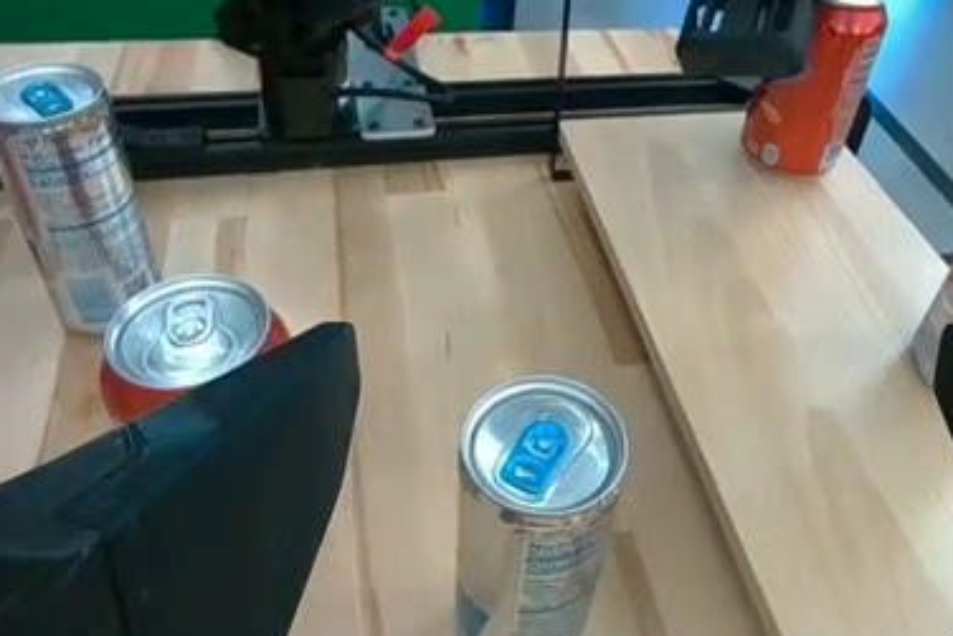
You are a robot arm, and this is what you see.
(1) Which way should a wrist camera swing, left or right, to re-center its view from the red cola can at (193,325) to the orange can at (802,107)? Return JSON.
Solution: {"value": "right"}
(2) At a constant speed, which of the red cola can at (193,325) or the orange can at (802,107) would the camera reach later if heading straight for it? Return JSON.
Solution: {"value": "the orange can"}
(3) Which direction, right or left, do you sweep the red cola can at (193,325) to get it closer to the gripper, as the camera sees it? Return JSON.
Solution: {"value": "right"}
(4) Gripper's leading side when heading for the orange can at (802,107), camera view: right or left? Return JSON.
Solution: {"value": "right"}
